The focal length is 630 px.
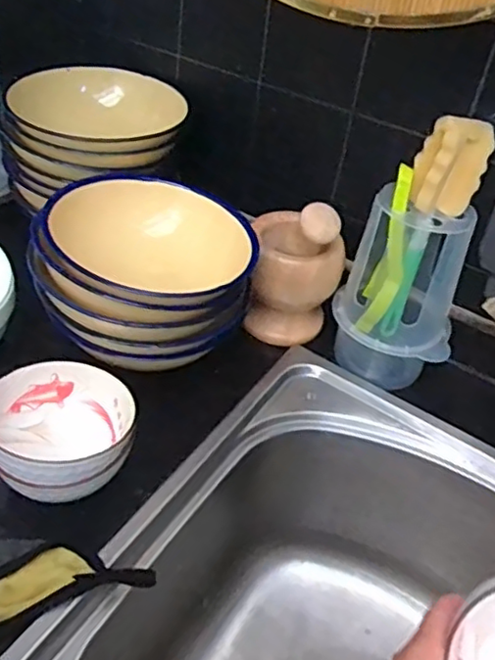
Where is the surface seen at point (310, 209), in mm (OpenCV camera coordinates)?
(57, -110, 563)

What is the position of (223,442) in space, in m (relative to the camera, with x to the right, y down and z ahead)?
(-0.021, 0.095, 0.562)

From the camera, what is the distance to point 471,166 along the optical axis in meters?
0.52

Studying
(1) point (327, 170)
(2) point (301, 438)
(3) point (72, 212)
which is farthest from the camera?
(1) point (327, 170)

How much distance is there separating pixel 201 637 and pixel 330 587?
0.461 ft

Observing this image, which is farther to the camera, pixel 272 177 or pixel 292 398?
pixel 272 177

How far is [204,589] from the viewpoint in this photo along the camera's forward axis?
1.981ft

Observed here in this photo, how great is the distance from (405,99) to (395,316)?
0.686 feet

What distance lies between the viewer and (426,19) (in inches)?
16.59

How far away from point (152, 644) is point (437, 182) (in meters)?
0.46

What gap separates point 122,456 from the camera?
18.80 inches

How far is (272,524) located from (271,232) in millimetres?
285

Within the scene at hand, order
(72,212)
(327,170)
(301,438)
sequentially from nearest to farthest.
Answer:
(72,212) < (301,438) < (327,170)

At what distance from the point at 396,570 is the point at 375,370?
19.7cm

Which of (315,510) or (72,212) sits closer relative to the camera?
(72,212)

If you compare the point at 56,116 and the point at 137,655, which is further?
the point at 56,116

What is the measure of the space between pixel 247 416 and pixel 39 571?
0.21 m

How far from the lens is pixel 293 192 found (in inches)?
27.13

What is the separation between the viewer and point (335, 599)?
66.4 centimetres

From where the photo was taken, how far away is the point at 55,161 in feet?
2.05

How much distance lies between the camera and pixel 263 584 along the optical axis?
2.130ft

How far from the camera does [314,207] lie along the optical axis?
563mm

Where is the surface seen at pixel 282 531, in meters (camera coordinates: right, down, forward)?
(0.034, 0.194, 0.648)
